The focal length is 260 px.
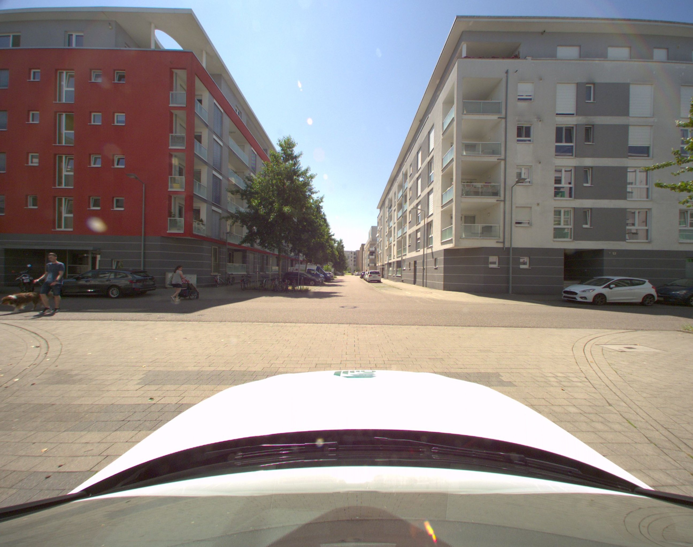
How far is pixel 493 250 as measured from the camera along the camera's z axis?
17.6 metres

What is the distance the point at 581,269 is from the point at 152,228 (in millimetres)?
30864

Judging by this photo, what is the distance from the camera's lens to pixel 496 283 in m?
17.6

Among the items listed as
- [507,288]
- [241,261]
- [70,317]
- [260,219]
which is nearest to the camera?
[70,317]

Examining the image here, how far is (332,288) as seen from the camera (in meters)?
24.9

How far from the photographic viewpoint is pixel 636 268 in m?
17.6

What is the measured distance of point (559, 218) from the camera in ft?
58.8

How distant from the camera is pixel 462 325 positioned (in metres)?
7.53

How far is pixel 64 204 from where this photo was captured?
58.4ft

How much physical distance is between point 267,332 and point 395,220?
3876 centimetres

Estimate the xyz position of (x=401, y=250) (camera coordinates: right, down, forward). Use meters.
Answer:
(7.16, -3.00, 37.26)

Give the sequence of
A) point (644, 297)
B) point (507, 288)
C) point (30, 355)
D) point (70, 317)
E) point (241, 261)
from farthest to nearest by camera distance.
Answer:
point (241, 261) → point (507, 288) → point (644, 297) → point (70, 317) → point (30, 355)

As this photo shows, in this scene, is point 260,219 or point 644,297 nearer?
point 644,297

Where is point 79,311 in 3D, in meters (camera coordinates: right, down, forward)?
(-9.13, 1.32, 8.72)

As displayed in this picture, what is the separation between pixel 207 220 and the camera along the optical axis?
20.0m

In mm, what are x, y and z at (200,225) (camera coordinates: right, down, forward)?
(-11250, -3445, 19287)

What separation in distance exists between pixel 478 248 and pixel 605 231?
8.58 m

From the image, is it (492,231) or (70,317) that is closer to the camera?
(70,317)

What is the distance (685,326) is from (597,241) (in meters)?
13.3

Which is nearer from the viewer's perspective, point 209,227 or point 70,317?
point 70,317

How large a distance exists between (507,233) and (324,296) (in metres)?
13.1

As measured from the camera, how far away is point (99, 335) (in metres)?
5.80

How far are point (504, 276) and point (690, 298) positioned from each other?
818 cm
